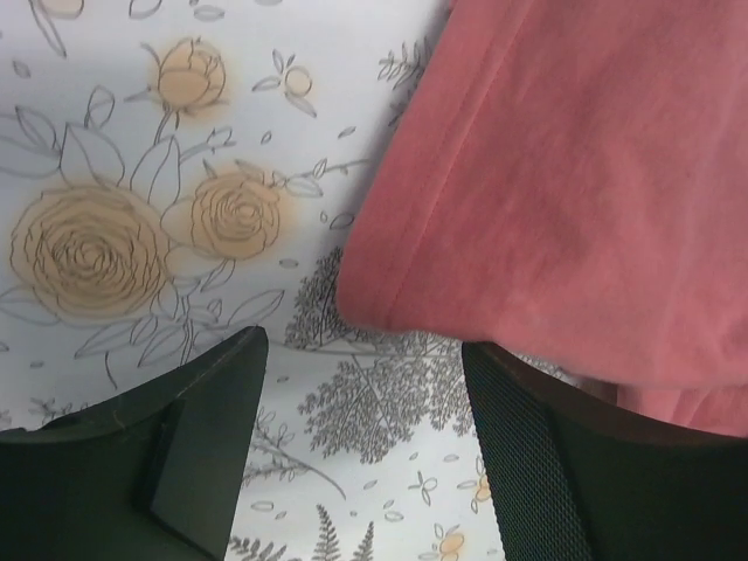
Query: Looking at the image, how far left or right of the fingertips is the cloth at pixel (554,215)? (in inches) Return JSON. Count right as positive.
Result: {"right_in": 2.1}
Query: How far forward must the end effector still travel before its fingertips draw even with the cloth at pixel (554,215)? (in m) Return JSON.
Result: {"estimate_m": 0.016}
